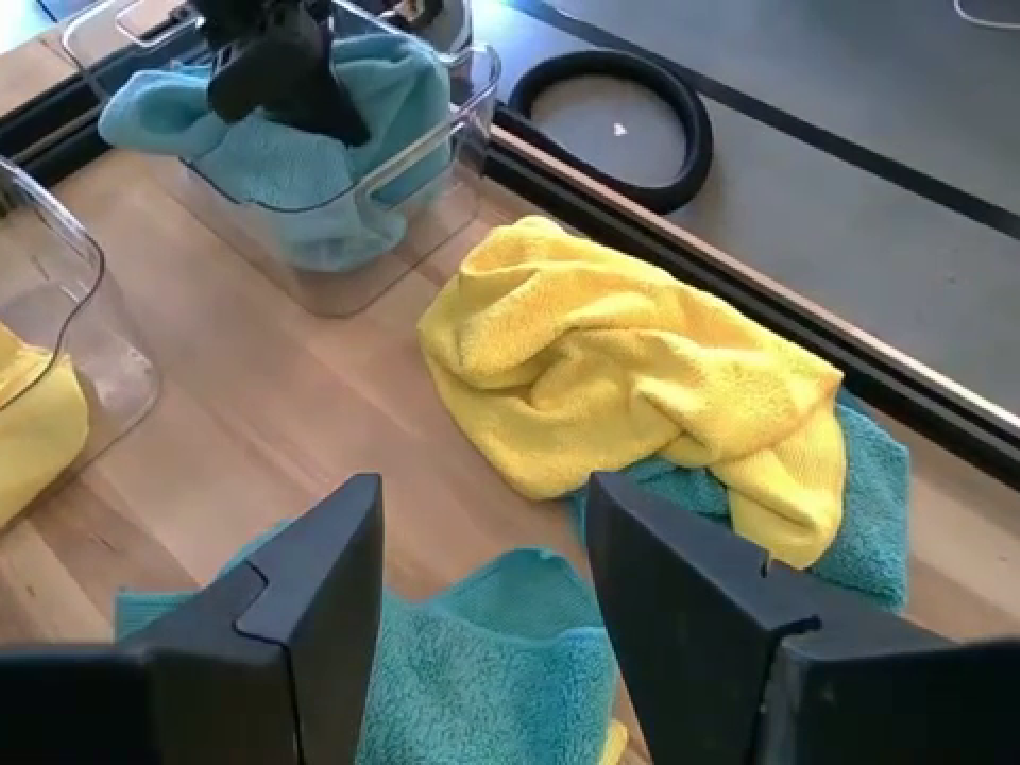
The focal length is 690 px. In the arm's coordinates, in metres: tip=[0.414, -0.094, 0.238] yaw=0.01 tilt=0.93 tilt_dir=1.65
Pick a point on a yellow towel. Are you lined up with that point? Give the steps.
Yellow towel: pixel (602, 368)
Spot straight below the gripper: (505, 701)
Gap right in the picture ≈ 0.061 m
Gap up in the picture ≈ 0.158 m
Picture right, in the arm's axes = (cos(yaw), sin(yaw)) = (cos(0.01), sin(0.01)) = (1.000, 0.010)
Picture up, in the arm's axes = (-sin(yaw), cos(yaw)) = (-0.010, 1.000)
Move = gap right * picture right + gap up * picture up = 0.061 * (1.000, 0.010) + 0.158 * (-0.010, 1.000) = (0.059, 0.159) m
Target = tip + move = (0.414, -0.094) + (0.059, 0.159) = (0.473, 0.065) m
Length of the move = sqrt(0.059^2 + 0.159^2) = 0.170 m
Lined up (within 0.02 m)? 0.170 >= 0.02, so no
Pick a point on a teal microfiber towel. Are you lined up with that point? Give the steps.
Teal microfiber towel: pixel (281, 168)
Spot straight below the gripper: (505, 701)
Gap right in the picture ≈ -0.107 m
Gap up in the picture ≈ 0.263 m
Picture right, in the arm's axes = (cos(yaw), sin(yaw)) = (cos(0.01), sin(0.01)) = (1.000, 0.010)
Picture up, in the arm's axes = (-sin(yaw), cos(yaw)) = (-0.010, 1.000)
Move = gap right * picture right + gap up * picture up = -0.107 * (1.000, 0.010) + 0.263 * (-0.010, 1.000) = (-0.110, 0.262) m
Target = tip + move = (0.414, -0.094) + (-0.110, 0.262) = (0.304, 0.168) m
Length of the move = sqrt((-0.110)^2 + 0.262^2) = 0.284 m
Lined up (within 0.02 m)? 0.284 >= 0.02, so no
